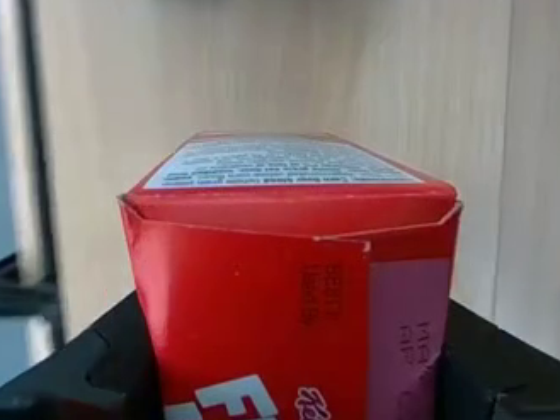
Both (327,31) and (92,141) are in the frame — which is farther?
(92,141)

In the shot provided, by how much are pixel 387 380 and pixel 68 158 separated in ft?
0.699

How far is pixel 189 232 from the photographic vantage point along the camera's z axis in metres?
0.062

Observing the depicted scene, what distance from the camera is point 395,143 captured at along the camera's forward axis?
0.219m

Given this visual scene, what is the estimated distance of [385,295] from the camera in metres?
0.065

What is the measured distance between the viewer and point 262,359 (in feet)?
0.214

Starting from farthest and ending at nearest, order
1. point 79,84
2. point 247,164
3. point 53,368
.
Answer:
point 79,84 > point 247,164 > point 53,368

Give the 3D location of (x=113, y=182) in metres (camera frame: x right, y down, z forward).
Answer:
(-0.075, -0.012, 0.243)

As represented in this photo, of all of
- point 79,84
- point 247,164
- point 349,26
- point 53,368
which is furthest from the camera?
point 79,84

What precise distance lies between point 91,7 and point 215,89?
6.5 cm

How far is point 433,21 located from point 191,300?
17.7cm

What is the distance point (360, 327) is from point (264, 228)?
0.016 metres

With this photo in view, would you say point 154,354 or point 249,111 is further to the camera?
point 249,111

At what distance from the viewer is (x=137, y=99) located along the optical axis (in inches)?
9.13

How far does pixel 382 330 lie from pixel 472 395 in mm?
13

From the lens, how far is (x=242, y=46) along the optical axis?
0.219m

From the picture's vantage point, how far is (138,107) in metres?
0.233

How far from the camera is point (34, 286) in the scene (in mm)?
282

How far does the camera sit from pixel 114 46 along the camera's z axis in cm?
22.8

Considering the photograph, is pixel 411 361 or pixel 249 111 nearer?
pixel 411 361

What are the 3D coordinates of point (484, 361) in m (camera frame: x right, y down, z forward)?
(0.024, 0.018, 0.069)

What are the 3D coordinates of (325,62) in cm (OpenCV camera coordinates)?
(1.8, -5.8, 21.6)

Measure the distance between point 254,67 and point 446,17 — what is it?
74 mm
